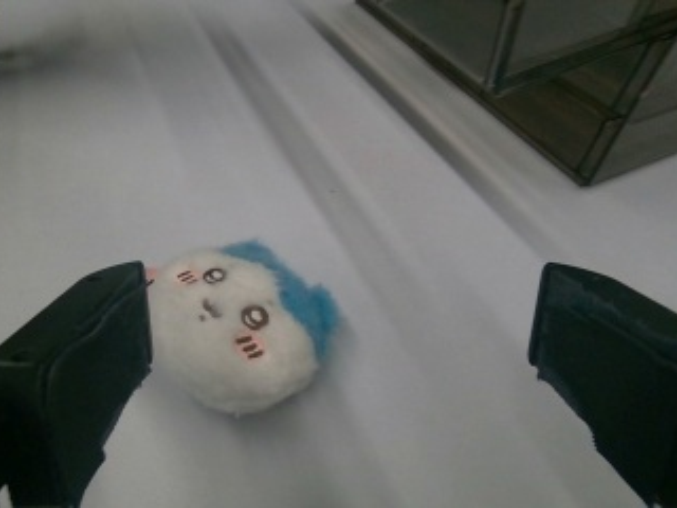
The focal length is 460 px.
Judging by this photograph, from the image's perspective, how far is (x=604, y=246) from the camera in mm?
203

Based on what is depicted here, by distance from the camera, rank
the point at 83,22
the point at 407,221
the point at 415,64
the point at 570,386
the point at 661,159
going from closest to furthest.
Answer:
the point at 570,386 → the point at 407,221 → the point at 661,159 → the point at 415,64 → the point at 83,22

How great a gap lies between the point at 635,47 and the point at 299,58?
188 mm

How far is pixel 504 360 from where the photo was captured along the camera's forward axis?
0.169m

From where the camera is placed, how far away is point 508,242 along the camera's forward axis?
20.3cm

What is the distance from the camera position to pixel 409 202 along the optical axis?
21.8 cm

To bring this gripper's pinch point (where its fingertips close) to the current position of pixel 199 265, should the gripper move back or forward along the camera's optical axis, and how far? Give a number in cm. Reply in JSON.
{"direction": "forward", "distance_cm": 3.9}

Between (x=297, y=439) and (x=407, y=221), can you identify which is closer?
(x=297, y=439)

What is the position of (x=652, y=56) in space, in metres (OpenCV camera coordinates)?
(0.115, -0.073, 0.178)

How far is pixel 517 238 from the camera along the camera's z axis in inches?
8.08

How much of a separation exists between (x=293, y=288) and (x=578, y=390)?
3.52 inches

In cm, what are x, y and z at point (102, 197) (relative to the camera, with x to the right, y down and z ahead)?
(-11.5, -2.7, 21.6)

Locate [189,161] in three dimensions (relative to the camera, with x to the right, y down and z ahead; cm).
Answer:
(-7.8, -4.8, 23.3)

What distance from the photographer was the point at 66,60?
29.8 cm

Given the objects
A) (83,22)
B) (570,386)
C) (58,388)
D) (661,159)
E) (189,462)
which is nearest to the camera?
(58,388)

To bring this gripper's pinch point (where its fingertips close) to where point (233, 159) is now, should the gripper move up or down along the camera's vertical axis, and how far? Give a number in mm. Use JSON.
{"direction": "up", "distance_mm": 55}

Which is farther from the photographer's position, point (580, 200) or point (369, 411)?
point (580, 200)

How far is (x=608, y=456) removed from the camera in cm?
7.9

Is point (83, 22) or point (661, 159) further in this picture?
point (83, 22)

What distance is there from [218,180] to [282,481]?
0.143 meters

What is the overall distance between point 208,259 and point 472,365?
0.100 metres

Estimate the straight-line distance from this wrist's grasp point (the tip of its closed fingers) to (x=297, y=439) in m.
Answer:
0.066

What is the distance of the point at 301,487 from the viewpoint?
13.9 centimetres

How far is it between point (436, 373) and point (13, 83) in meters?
0.311

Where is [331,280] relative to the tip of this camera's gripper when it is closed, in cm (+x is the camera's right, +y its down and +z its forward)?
(-0.3, 0.4, 7.6)

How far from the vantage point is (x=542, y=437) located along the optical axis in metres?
0.152

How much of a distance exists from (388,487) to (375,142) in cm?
16.6
